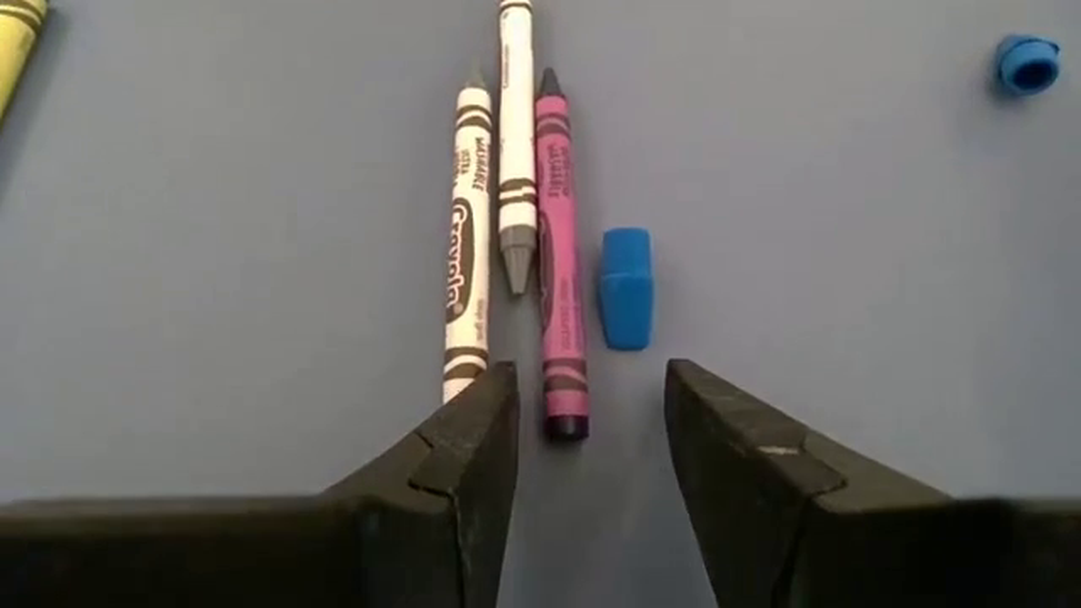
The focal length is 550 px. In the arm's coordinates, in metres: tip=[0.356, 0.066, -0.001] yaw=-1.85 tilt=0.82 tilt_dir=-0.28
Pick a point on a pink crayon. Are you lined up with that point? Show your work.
Pink crayon: pixel (556, 252)
Going straight down, the gripper lands at: (590, 394)
Gap right in the image ≈ -0.007 m
Gap up in the image ≈ 0.028 m
Image right, in the arm's axes = (cos(yaw), sin(yaw)) = (cos(-1.85), sin(-1.85)) = (-0.276, -0.961)
Image up, in the arm's axes = (-sin(yaw), cos(yaw)) = (0.961, -0.276)
Move = gap right × image right + gap up × image up = -0.007 × (-0.276, -0.961) + 0.028 × (0.961, -0.276) = (0.029, -0.001) m
New position = tip + move = (0.356, 0.066) + (0.029, -0.001) = (0.385, 0.065) m
Distance to move = √(0.029² + (-0.001)²) = 0.029 m
Lined up (within 0.02 m)? 0.029 ≥ 0.02, so no
